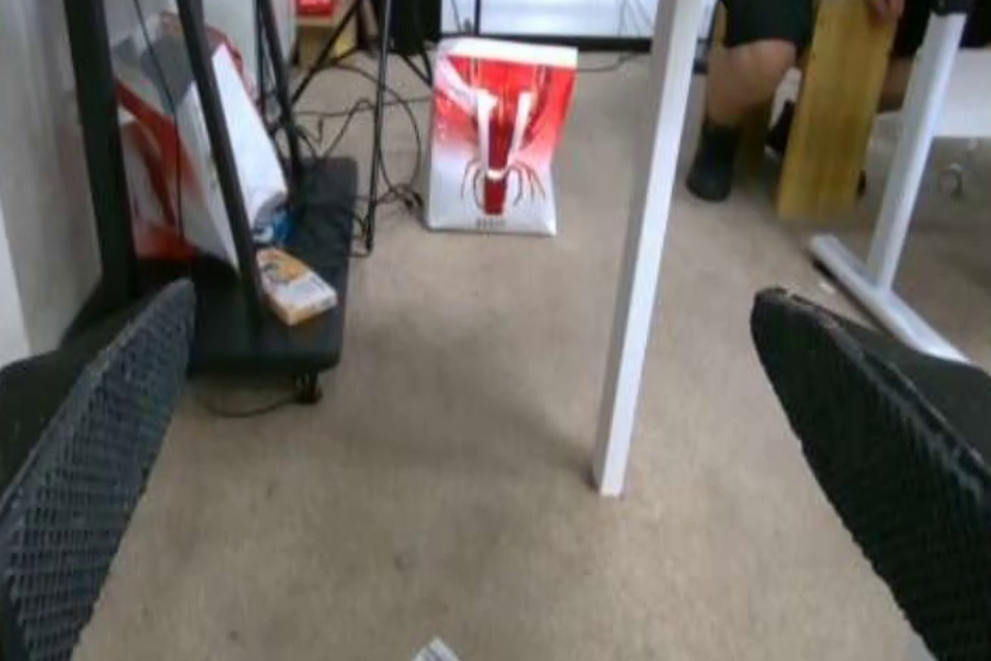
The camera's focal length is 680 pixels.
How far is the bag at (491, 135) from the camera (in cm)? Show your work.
True span: about 26.8 cm
Endpoints: (432, 132), (558, 140)
Span in pixels = sqrt((558 - 432)^2 + (140 - 132)^2) = 126 px
Distance = focal length * true span / span in pixels = 680 * 26.8 / 126 = 144.6 cm
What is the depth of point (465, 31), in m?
2.817
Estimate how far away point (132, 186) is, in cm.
118.0
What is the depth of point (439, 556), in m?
0.844
